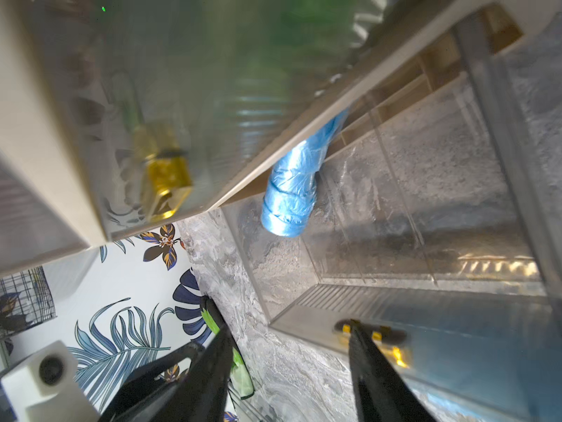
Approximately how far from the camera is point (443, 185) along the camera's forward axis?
0.134 m

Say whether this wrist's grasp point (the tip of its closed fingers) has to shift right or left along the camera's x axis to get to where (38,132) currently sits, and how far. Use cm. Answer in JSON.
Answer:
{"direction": "left", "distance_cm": 5.6}

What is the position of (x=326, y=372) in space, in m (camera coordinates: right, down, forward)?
(0.055, 0.177, 0.278)

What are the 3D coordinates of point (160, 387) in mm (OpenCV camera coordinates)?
(-96, 133, 198)

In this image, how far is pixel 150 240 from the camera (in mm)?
693

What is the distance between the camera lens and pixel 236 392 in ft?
2.085

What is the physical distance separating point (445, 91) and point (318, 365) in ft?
0.952

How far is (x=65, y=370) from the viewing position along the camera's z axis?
0.213 metres

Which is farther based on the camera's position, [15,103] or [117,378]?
[117,378]

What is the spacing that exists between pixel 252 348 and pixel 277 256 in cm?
25.5

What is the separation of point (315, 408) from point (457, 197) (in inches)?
12.71

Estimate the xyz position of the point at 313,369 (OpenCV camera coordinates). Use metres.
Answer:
(0.041, 0.185, 0.298)

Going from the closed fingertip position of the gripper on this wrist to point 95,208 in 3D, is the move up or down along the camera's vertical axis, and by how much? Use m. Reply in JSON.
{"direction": "up", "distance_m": 0.050}

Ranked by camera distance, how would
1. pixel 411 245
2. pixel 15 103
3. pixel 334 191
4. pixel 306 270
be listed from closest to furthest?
pixel 15 103 < pixel 411 245 < pixel 334 191 < pixel 306 270

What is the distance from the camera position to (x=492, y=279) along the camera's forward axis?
12.7 centimetres

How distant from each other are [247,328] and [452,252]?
39.6 centimetres

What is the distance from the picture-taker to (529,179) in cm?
10.5

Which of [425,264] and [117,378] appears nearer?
[425,264]

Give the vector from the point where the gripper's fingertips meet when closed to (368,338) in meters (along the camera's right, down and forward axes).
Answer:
(0.026, -0.007, -0.013)

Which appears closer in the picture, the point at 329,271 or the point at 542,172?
the point at 542,172

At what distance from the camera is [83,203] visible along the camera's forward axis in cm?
8.8

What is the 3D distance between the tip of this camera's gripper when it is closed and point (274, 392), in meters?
0.408

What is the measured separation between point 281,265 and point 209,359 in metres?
0.217

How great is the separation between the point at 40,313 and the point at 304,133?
68.1 centimetres

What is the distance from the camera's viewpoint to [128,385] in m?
0.197

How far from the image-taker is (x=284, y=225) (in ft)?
0.617

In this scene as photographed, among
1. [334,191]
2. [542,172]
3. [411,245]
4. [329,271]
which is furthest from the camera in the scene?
[329,271]
